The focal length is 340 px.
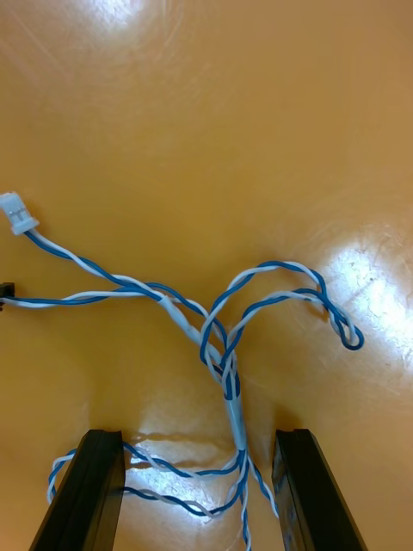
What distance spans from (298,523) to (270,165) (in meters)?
0.080

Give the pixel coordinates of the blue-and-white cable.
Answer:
(214, 331)

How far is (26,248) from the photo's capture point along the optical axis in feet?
0.281

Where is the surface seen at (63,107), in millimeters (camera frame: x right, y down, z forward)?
(-31, -38, 77)

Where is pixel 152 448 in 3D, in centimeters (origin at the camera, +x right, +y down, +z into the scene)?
(-1.4, 5.3, 10.4)

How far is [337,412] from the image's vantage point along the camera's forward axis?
0.101 m

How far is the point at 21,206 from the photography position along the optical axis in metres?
0.079

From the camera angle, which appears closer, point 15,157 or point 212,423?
point 15,157

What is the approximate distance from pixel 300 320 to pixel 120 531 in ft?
0.310

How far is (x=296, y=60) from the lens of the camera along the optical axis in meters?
0.075

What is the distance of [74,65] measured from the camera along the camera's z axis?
0.074 m

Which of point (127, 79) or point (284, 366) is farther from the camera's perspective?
point (284, 366)

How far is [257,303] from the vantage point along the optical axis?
91 mm

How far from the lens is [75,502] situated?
0.076 meters

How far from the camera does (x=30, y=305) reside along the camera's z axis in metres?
0.088

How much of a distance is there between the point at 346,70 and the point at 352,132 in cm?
1.3

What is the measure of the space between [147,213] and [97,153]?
0.059 feet
